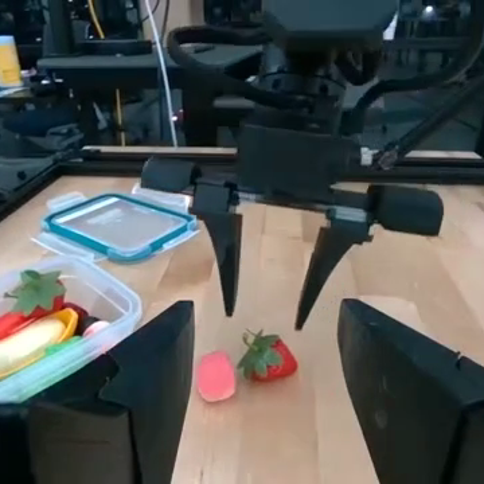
To get my fingers lined up with the strawberry at (x=269, y=363), which way and how far do I move sideways? No need to be exact.
2 centimetres right

How big a vertical shift, in the tool frame, aims the gripper at the strawberry at (x=269, y=363)?
1. 12 centimetres up
2. 12 centimetres down
2

